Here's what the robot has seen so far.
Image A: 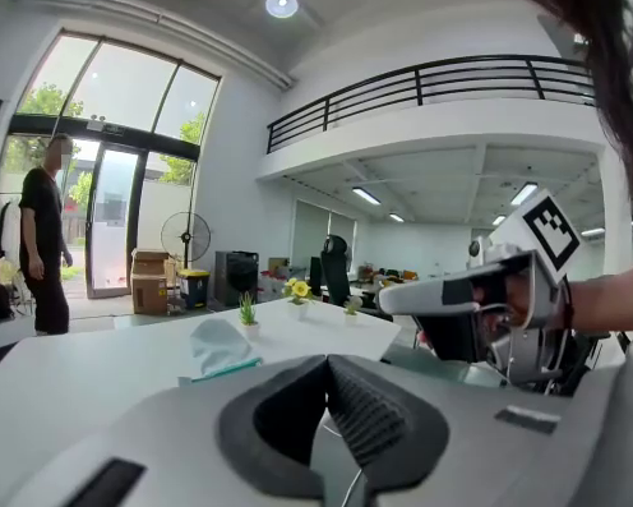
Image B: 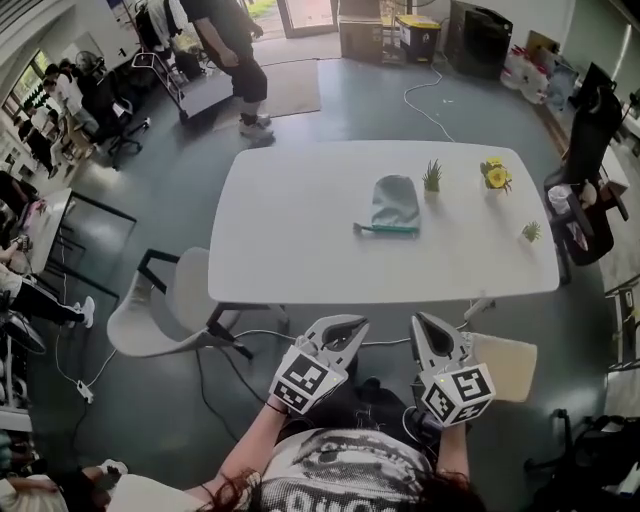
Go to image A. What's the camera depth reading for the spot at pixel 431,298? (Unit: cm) 13 cm or so.
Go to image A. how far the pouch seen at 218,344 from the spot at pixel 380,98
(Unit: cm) They're about 332 cm apart.
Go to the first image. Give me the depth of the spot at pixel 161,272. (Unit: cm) 243 cm from the camera.
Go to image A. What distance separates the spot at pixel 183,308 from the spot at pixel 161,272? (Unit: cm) They're about 66 cm apart.
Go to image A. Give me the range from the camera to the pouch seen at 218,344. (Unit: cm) 42 cm from the camera.
